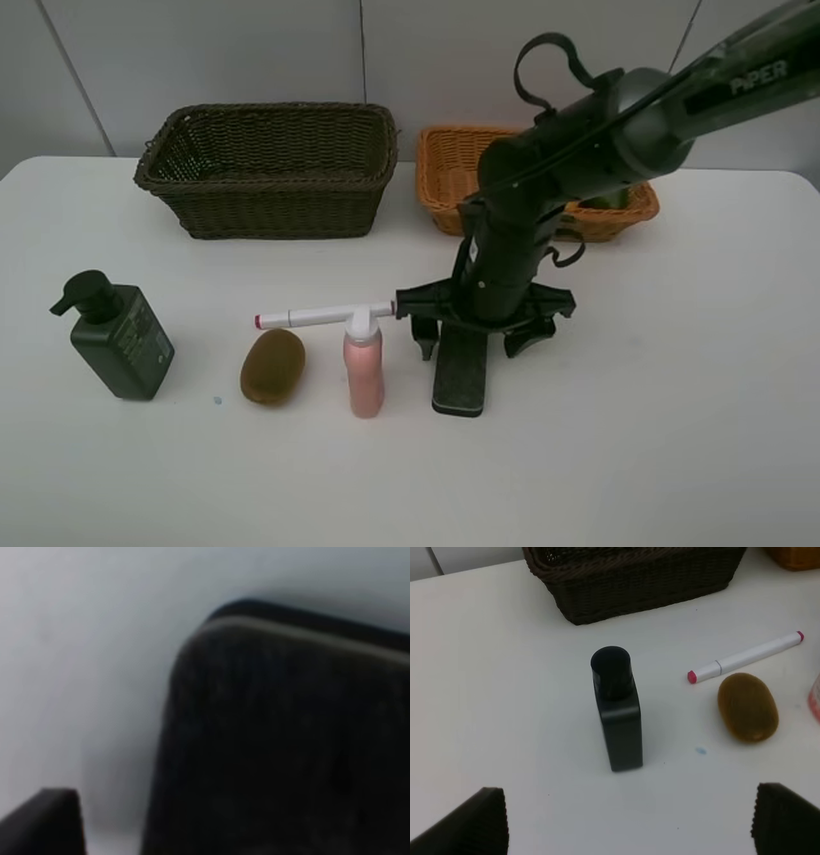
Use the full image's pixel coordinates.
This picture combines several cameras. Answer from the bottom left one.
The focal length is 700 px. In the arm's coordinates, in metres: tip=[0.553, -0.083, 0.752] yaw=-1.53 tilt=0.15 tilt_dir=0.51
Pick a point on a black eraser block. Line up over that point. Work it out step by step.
Black eraser block: pixel (319, 764)
Where the gripper would land: (319, 815)
Gap right in the picture ≈ 0.000 m
Gap up in the picture ≈ 0.012 m
Picture right, in the arm's axes = (cos(yaw), sin(yaw)) = (cos(-1.53), sin(-1.53)) = (0.041, -0.999)
Picture up, in the arm's axes = (-sin(yaw), cos(yaw)) = (0.999, 0.041)
Move = gap right * picture right + gap up * picture up = 0.000 * (0.041, -0.999) + 0.012 * (0.999, 0.041) = (0.012, 0.000) m
Goal = tip + move = (0.553, -0.083) + (0.012, 0.000) = (0.565, -0.083) m
Length of the move = sqrt(0.012^2 + 0.000^2) = 0.012 m
Lined up before moving (within 0.02 m)? 0.012 < 0.02, so yes
